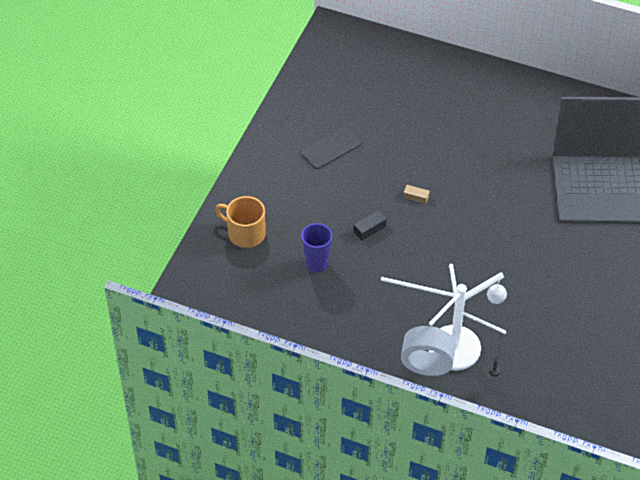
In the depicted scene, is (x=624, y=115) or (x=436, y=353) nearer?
(x=436, y=353)

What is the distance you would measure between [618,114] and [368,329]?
0.80m

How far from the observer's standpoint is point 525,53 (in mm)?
4065

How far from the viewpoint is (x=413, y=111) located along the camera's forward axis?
13.106 feet

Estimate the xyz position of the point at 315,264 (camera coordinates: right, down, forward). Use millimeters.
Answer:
(-10, 56, 3657)

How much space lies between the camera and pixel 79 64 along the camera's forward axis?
5159 millimetres

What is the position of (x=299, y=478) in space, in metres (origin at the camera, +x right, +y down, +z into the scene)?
(-0.047, 0.550, 3.695)

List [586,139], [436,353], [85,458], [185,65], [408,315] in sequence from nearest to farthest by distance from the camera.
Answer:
[436,353], [408,315], [586,139], [85,458], [185,65]

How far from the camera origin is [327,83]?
405.3cm

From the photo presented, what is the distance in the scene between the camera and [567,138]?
384.6 cm

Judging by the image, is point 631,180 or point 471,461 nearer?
point 471,461

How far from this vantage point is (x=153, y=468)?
3.95 m

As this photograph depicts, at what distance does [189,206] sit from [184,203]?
0.02 metres

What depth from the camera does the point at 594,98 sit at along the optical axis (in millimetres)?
3758

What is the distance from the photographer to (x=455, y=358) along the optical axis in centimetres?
352.4

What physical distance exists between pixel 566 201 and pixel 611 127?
20.9cm

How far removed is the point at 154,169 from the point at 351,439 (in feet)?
5.45
